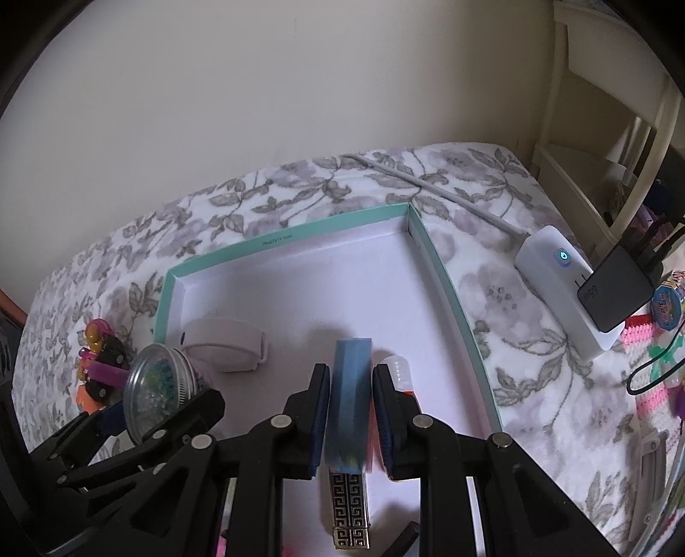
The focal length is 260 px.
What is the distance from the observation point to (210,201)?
303 mm

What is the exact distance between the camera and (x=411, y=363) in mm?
169

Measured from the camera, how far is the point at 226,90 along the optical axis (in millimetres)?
225

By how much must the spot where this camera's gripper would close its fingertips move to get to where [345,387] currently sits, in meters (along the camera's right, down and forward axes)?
(-0.002, 0.002, -0.016)

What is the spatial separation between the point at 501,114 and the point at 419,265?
30.7 cm

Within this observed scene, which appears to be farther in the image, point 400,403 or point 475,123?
point 475,123

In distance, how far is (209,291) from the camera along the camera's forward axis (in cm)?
22.3

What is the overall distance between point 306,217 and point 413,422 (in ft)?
0.72

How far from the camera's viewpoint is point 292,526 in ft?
0.40

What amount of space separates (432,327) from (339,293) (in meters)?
0.07

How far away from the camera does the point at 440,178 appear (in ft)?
0.86

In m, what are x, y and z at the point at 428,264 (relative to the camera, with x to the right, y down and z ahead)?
(0.062, -0.029, 0.193)

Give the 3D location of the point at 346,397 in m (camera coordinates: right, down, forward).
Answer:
(0.000, 0.042, 0.111)

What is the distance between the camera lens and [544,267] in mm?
165

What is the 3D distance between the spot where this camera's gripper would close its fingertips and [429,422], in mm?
59

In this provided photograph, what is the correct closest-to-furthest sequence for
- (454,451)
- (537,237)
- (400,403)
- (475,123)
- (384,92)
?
1. (454,451)
2. (400,403)
3. (537,237)
4. (384,92)
5. (475,123)

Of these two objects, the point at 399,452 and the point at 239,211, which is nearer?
the point at 399,452

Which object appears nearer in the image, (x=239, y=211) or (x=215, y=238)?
(x=215, y=238)

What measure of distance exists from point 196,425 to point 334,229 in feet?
0.58

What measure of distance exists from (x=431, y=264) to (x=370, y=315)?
0.194ft

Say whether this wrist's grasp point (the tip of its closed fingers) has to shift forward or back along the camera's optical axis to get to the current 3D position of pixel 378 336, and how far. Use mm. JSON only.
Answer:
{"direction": "forward", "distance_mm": 52}

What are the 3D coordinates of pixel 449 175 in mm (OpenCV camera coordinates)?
(118, -146, 263)

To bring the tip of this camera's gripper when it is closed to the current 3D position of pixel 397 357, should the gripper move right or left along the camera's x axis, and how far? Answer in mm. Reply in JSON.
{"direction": "right", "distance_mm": 30}

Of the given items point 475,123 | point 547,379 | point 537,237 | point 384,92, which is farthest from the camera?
point 475,123

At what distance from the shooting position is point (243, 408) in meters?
0.17

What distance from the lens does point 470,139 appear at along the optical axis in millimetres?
306
